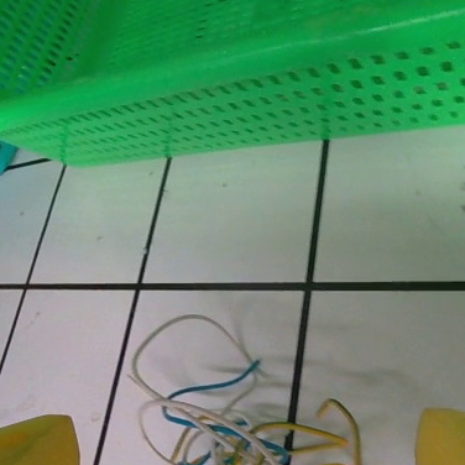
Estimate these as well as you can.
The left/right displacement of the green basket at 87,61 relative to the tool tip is 11.1 centimeters left.
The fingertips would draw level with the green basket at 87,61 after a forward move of 31.8 centimeters.
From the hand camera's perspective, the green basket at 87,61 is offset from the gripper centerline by 4.3 centimeters up.
